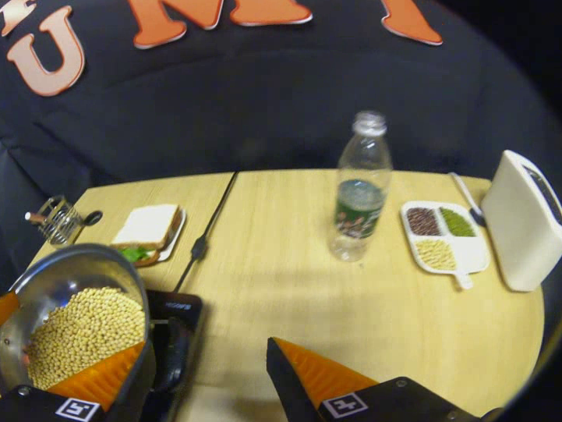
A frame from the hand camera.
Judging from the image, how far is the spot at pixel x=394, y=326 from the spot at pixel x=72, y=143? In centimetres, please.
93.3 cm
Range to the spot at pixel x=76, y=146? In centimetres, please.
58.2 cm
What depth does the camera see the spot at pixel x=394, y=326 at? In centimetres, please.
31.4 cm
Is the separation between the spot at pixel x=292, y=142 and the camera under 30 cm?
no
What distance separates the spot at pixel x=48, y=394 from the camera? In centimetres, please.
4.0 cm
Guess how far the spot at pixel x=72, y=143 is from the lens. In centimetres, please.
57.2 cm
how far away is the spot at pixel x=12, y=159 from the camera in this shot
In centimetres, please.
56.8 cm
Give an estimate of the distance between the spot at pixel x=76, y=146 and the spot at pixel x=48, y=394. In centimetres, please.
81.5 cm
